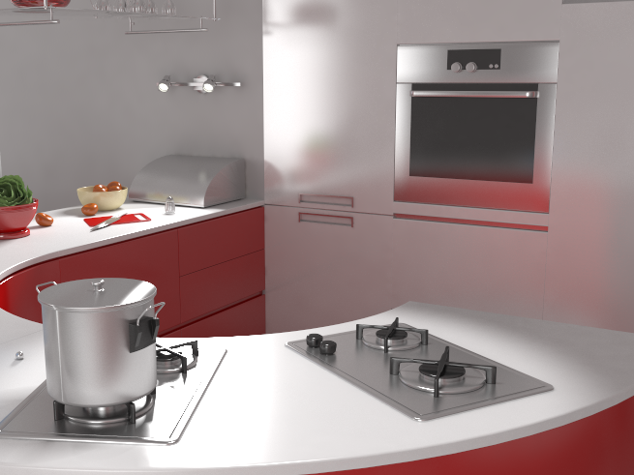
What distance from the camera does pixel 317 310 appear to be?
3643 millimetres

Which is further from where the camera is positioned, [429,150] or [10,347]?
[429,150]

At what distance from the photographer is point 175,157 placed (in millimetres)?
3787

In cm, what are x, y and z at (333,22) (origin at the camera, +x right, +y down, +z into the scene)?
(6, -84, 339)

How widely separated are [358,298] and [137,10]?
1.43 meters

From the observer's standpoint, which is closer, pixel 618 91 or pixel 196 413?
pixel 196 413

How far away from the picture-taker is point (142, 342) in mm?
1323

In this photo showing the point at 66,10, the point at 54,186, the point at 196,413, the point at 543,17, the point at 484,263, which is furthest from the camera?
the point at 54,186

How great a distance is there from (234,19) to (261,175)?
66cm

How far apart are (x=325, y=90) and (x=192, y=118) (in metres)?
0.68

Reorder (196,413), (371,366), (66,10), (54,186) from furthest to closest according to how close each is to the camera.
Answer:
1. (54,186)
2. (66,10)
3. (371,366)
4. (196,413)

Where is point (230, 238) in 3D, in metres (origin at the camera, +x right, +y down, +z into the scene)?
(-0.35, 0.00, 3.49)

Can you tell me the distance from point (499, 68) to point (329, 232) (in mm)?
945

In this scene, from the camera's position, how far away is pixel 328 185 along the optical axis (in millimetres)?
3518

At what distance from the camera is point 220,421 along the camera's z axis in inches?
53.7

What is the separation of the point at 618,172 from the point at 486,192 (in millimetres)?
464

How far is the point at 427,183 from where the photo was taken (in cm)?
331

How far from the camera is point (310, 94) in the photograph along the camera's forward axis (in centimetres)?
349

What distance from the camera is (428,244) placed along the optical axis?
3.35 meters

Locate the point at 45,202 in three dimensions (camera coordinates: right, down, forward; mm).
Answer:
(-1390, -179, 4338)

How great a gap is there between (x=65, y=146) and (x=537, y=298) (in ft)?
7.85

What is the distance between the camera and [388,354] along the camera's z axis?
5.51 ft
